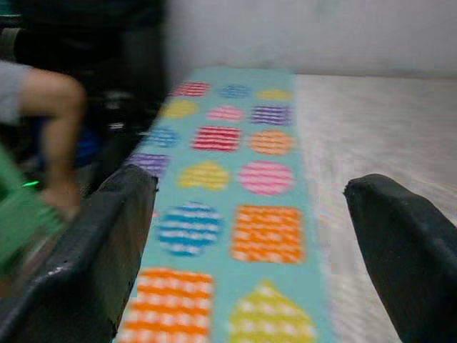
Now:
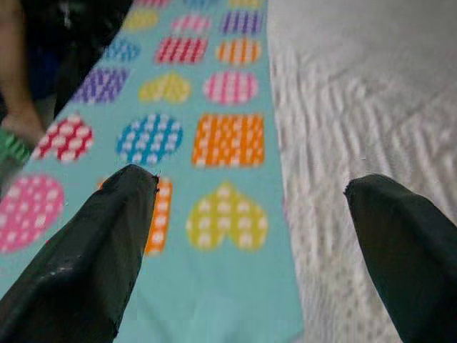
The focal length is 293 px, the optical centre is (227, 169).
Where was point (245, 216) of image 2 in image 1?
[289, 321]
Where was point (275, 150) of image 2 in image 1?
[313, 246]
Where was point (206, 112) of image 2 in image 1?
[243, 202]
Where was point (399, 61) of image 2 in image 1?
[425, 157]
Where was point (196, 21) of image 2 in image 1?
[230, 112]
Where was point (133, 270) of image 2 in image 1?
on the gripper
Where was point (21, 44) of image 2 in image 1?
[73, 127]
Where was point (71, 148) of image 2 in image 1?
hidden
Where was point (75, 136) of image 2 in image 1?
hidden
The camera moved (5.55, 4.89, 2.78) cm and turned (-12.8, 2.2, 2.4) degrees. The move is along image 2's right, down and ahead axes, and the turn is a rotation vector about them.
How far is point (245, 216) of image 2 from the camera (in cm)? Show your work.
In image 1: (289, 321)
Lens distortion: small
With the camera's turn undone = (289, 321) rotated by (12.8, -2.2, -2.4) degrees = (277, 242)
Parallax in x = 277 − 245 = 32 px
Pixels from centre = 277 − 227 = 50 px
Depth = (focal length × move right − pixels from centre × move ahead) / parallax = (293 × 5.55 − 50 × 2.78) / 32 = (1626.15 − 139) / 32 = 1487.15 / 32 = 46.5 cm
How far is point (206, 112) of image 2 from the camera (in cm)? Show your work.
In image 1: (243, 202)
Lens distortion: small
With the camera's turn undone = (243, 202) rotated by (12.8, -2.2, -2.4) degrees = (232, 136)
Parallax in x = 232 − 206 = 26 px
Pixels from centre = 232 − 227 = 5 px
Depth = (focal length × move right − pixels from centre × move ahead) / parallax = (293 × 5.55 − 5 × 2.78) / 26 = (1626.15 − 13.9) / 26 = 1612.25 / 26 = 62.0 cm
